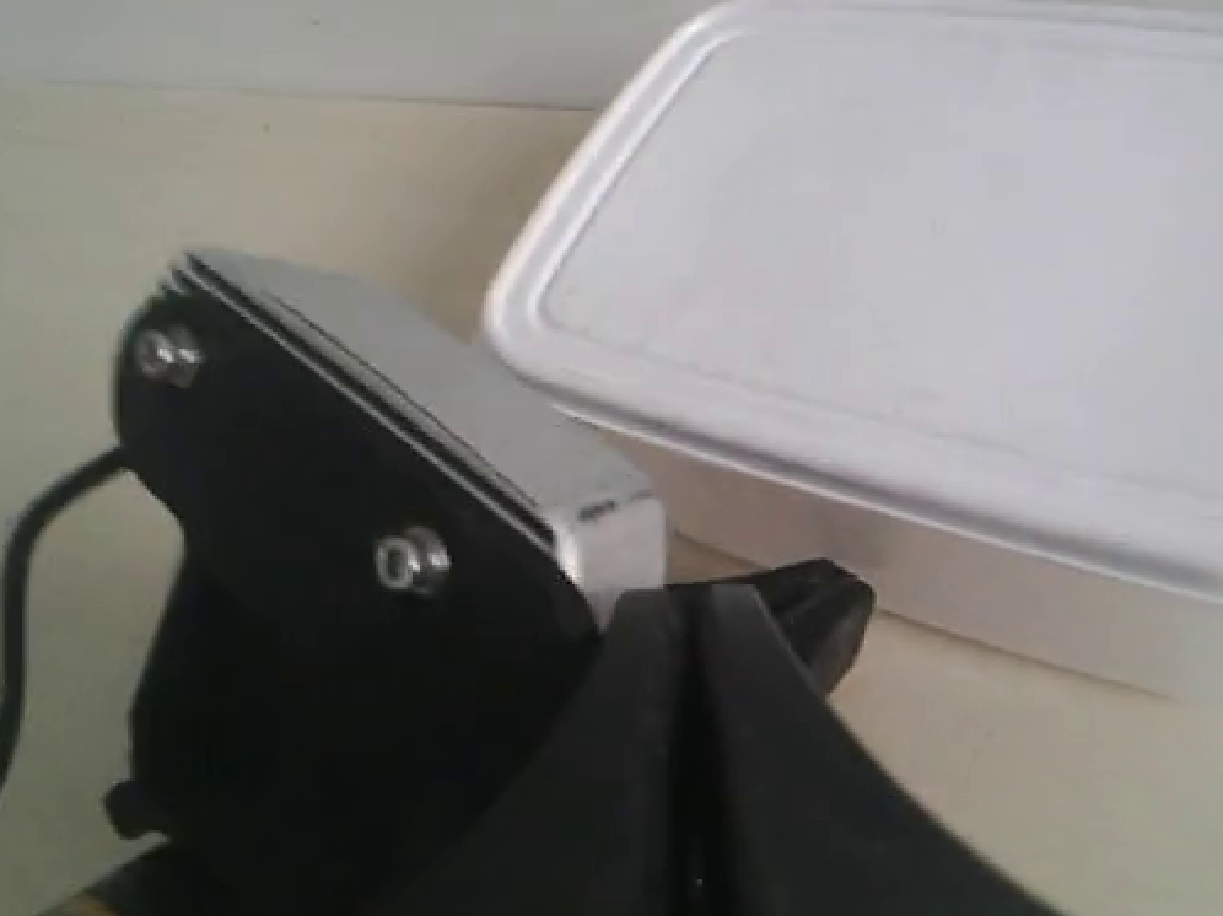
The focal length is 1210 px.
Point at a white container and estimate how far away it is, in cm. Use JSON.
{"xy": [990, 291], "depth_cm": 24.9}
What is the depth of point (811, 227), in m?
0.275
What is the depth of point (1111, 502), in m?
0.214
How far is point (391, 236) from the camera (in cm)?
40.9
